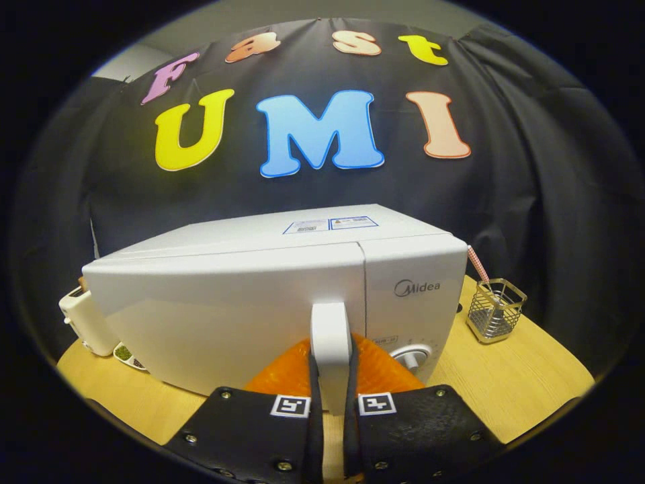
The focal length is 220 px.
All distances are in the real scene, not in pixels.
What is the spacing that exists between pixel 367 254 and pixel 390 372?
0.077 meters

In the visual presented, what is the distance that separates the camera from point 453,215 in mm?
562

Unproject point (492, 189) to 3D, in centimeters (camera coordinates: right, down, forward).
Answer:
(52.9, -19.9, 52.3)

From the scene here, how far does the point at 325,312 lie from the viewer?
4.86 inches

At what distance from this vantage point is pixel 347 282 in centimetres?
12.7

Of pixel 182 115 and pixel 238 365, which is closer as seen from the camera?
pixel 238 365

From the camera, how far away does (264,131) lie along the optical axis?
1.736ft

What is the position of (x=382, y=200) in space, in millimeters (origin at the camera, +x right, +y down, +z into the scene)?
(160, -128, 566)

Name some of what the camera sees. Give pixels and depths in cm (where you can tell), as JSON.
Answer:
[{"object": "pale wooden table", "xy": [517, 377]}, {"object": "white door handle", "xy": [330, 336], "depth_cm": 10.9}, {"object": "white boxy microwave", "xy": [275, 269], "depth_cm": 12.6}]

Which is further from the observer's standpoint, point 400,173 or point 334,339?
point 400,173

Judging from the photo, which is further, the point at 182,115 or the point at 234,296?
the point at 182,115

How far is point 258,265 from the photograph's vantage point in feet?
0.416

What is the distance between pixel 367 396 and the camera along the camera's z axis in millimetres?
67

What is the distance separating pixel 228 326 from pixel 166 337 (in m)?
0.087

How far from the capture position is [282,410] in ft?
0.192

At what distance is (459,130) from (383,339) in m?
0.717

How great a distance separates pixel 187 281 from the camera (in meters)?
0.129

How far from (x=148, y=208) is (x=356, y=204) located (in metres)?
0.665
